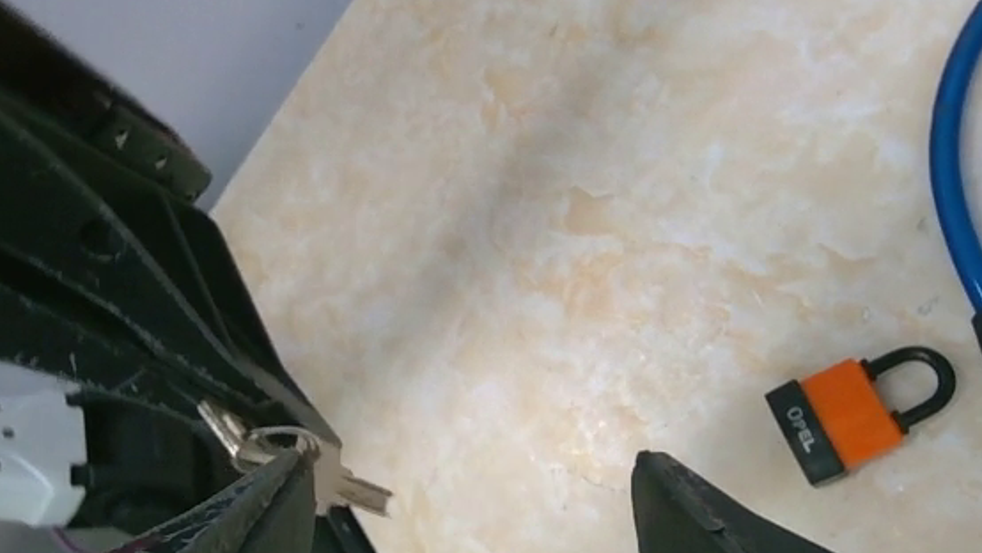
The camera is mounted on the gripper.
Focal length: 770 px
**Question:** If the arm carries something sideways from the lock to the thin metal key at (x=342, y=490), which direction does it move across the picture, right or left?
A) left
B) right
**Answer:** A) left

**Question:** Would moving the lock leftward in the camera view bring it horizontally closer to the thin metal key at (x=342, y=490)?
A) yes
B) no
**Answer:** A) yes

**Question:** In a depth map coloured red for near and blue for far, would the lock be redder than the thin metal key at (x=342, y=490)?
A) yes
B) no
**Answer:** B) no

**Question:** If you set aside whichever of the thin metal key at (x=342, y=490) and the lock is farther from the camera, is the thin metal key at (x=342, y=490) what remains?
A) yes
B) no
**Answer:** A) yes

